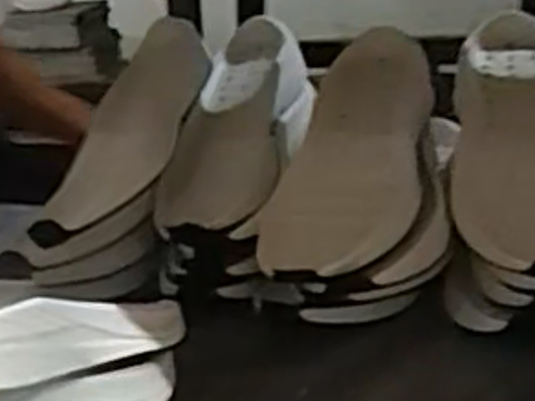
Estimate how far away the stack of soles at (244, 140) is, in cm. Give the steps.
Edge pixels: (276, 19), (186, 293)
Real size: about 26.2 cm
Size in the image = sqrt((276 - 186)^2 + (293 - 19)^2) = 288 px
Focal length: about 1070 px
Distance = focal length * real size / size in the image = 1070 * 26.2 / 288 = 97.3 cm
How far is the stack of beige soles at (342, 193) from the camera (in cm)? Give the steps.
Edge pixels: (370, 28), (368, 323)
Real size: about 24.9 cm
Size in the image = sqrt((370 - 368)^2 + (323 - 28)^2) = 295 px
Distance = focal length * real size / size in the image = 1070 * 24.9 / 295 = 90.3 cm
